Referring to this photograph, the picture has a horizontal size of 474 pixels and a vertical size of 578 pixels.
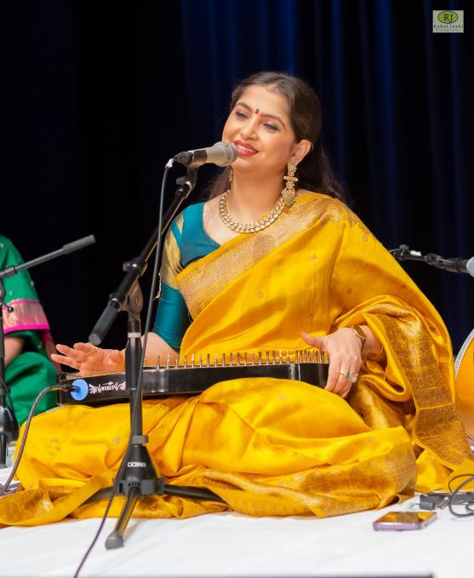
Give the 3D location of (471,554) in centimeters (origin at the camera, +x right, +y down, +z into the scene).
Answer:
(44, 49, 338)

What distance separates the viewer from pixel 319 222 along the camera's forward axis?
5.31 meters

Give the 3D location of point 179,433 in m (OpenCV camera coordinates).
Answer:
(-0.15, 0.36, 4.57)

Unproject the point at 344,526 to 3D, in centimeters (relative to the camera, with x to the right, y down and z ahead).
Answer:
(23, 51, 390)

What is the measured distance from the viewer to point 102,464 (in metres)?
4.52

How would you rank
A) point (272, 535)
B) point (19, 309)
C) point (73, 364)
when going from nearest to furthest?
point (272, 535) → point (73, 364) → point (19, 309)

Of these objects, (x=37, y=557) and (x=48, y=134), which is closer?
(x=37, y=557)

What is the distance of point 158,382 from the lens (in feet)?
14.6

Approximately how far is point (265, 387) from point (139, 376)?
663mm

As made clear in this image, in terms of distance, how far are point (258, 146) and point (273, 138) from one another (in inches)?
2.2

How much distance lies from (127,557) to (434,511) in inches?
33.6

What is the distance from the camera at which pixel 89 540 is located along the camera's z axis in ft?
12.4

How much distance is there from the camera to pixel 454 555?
11.0 ft

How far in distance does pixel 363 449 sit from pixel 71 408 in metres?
0.88

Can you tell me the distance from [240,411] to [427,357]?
3.16 ft

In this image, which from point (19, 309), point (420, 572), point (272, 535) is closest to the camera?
point (420, 572)

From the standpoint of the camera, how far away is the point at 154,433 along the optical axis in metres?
4.61

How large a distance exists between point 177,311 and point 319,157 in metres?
0.71

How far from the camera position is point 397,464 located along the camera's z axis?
4.32 meters

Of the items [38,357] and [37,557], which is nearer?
[37,557]

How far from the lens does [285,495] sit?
4.12m

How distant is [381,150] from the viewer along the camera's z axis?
9008 millimetres

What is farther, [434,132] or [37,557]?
[434,132]
